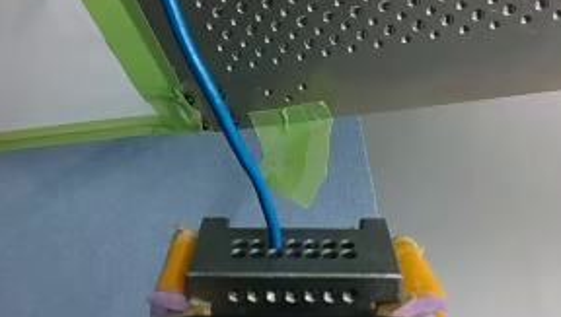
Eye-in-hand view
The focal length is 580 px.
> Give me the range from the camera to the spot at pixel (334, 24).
42.9 cm
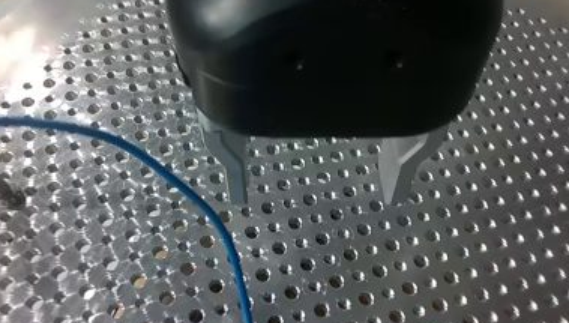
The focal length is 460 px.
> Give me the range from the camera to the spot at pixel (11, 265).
25.9 cm
